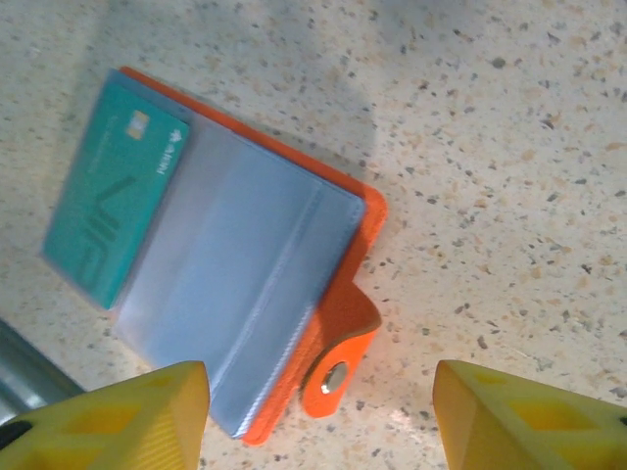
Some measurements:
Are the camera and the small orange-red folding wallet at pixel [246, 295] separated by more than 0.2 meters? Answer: no
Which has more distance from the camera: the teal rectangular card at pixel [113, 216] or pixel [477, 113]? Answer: the teal rectangular card at pixel [113, 216]
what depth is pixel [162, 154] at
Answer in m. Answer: 0.152 meters
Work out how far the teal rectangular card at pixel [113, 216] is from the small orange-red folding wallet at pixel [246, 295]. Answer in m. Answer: 0.073 meters
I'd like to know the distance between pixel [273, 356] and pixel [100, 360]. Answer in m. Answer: 0.100 meters
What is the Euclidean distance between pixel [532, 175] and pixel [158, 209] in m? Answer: 0.134 meters
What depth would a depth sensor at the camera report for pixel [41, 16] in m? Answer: 0.203 meters
